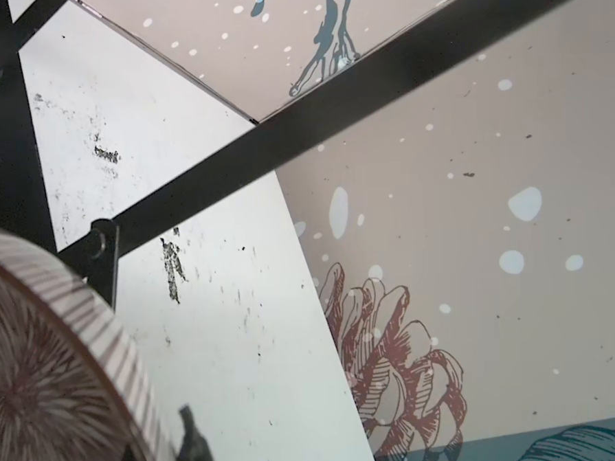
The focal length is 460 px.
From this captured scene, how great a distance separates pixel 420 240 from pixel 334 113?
1.759 feet

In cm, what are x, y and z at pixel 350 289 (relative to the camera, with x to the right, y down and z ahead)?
(4.7, 7.1, 66.1)

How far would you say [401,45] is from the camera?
0.359ft

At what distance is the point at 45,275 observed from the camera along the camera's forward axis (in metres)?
0.07

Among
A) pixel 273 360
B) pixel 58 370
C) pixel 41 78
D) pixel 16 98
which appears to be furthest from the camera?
pixel 273 360

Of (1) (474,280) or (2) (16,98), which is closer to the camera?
(2) (16,98)

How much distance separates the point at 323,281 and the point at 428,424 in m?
0.19

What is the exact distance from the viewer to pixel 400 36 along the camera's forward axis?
109 mm

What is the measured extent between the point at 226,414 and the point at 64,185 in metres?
0.19

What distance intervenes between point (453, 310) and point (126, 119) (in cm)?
43.2

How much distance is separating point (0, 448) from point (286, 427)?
312mm

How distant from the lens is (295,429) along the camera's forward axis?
0.42 meters

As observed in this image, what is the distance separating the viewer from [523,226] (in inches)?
23.54

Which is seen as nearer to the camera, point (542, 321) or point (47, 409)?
point (47, 409)

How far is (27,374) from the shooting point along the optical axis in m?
0.11

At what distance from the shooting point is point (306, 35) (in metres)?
0.59

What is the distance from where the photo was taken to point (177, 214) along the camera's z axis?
5.03 inches

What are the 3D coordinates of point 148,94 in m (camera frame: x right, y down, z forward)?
(-0.145, -0.118, 0.400)

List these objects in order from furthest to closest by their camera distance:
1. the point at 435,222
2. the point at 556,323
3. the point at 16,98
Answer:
the point at 435,222, the point at 556,323, the point at 16,98

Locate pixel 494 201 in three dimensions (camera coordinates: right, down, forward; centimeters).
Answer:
(19.7, -3.4, 61.3)

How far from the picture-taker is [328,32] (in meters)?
0.60

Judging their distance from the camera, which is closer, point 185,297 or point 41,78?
point 41,78

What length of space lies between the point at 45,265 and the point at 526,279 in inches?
23.01
